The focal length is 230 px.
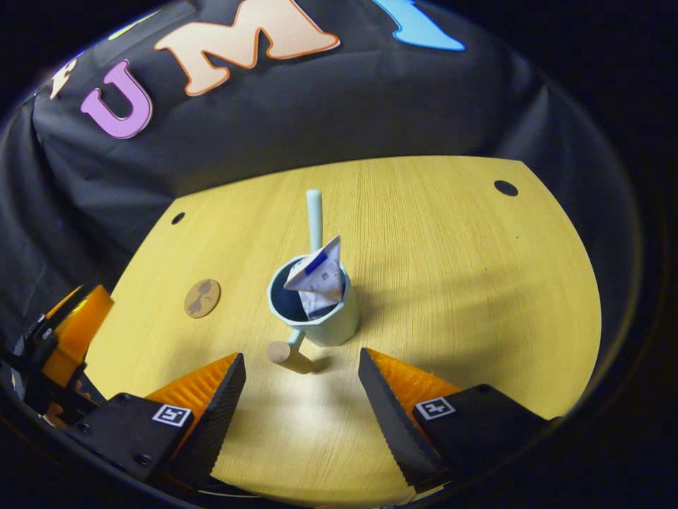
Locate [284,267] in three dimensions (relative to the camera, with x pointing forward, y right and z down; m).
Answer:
(0.219, -0.054, 0.015)

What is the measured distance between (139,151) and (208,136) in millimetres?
241

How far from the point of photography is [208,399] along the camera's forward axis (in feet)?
0.233

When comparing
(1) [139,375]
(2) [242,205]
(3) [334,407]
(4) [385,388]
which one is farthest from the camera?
(2) [242,205]

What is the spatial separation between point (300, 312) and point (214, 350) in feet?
0.553

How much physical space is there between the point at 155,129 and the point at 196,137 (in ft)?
0.452

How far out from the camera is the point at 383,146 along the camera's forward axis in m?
0.470

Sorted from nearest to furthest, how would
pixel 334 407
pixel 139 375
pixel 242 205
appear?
pixel 334 407 → pixel 139 375 → pixel 242 205

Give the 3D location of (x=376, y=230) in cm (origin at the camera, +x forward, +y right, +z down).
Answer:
(36.4, 6.1, -4.3)

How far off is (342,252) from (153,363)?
40.7 centimetres

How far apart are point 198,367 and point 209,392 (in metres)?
0.250

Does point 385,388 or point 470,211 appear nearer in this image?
point 385,388

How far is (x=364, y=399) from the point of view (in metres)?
0.202

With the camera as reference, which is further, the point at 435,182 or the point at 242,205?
the point at 242,205

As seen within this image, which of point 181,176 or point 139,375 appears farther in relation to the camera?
point 181,176

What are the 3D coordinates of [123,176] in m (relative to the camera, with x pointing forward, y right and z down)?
(0.446, -0.690, -0.312)

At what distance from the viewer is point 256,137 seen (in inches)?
17.78

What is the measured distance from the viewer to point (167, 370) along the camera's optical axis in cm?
24.5

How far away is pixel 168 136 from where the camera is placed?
38.7 cm

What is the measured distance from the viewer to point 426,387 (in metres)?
0.092

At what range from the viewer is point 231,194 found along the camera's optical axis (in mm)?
568

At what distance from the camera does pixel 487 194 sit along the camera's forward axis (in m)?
0.365

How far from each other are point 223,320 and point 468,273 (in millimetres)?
369
